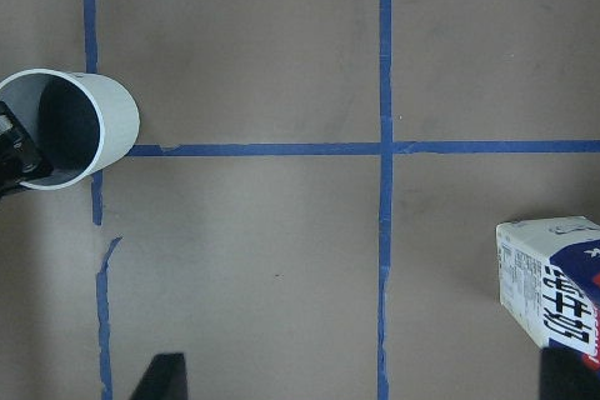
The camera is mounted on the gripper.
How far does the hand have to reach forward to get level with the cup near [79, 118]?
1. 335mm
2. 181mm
1
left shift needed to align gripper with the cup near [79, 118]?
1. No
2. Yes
2
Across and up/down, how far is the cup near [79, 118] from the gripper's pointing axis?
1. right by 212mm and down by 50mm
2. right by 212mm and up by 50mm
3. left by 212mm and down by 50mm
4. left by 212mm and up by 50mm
4
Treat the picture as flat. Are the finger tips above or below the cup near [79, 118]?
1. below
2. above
1
